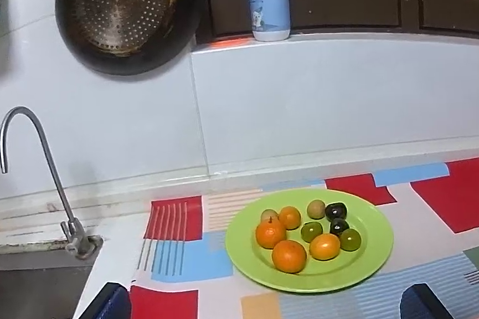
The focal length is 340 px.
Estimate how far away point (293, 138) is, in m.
0.546
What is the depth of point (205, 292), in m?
0.383
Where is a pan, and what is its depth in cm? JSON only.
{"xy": [142, 11], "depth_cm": 38.3}
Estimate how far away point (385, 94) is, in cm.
52.5
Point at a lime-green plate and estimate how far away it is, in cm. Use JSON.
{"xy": [348, 268], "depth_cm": 38.4}
